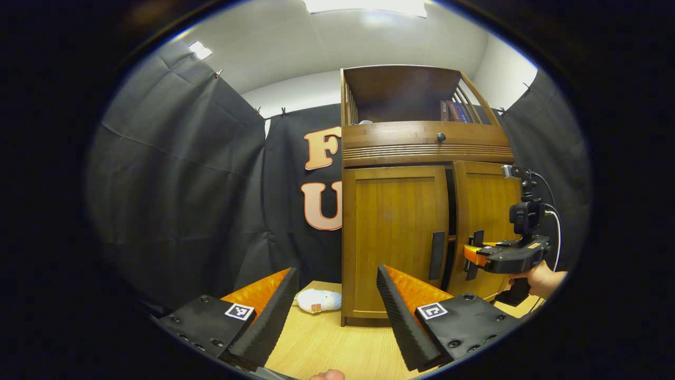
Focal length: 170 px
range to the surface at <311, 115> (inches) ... 45.6
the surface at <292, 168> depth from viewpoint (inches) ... 43.7
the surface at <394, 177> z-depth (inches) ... 16.5
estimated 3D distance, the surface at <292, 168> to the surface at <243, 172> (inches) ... 13.3
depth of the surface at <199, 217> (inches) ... 22.8
